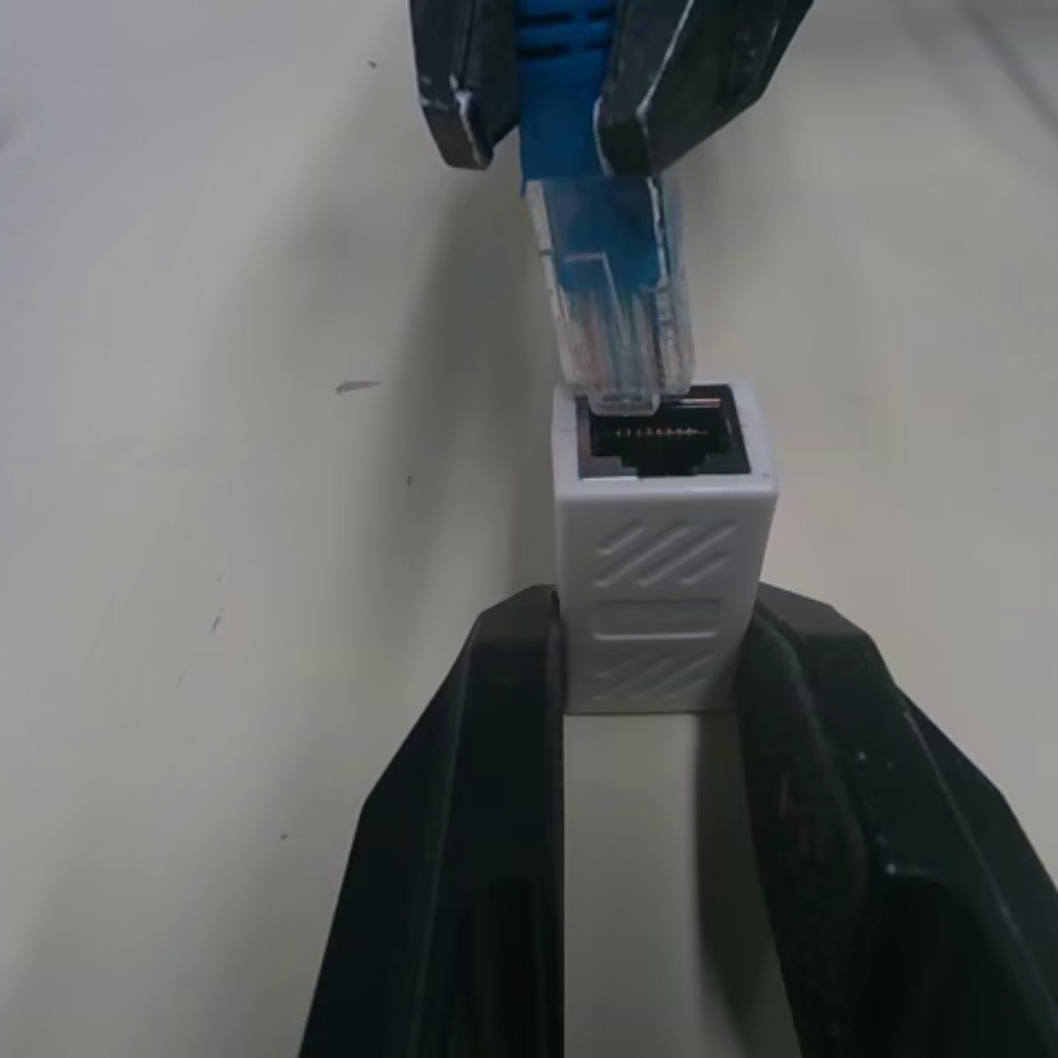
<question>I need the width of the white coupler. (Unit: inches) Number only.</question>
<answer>0.8</answer>
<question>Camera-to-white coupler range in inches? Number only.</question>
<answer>3.2</answer>
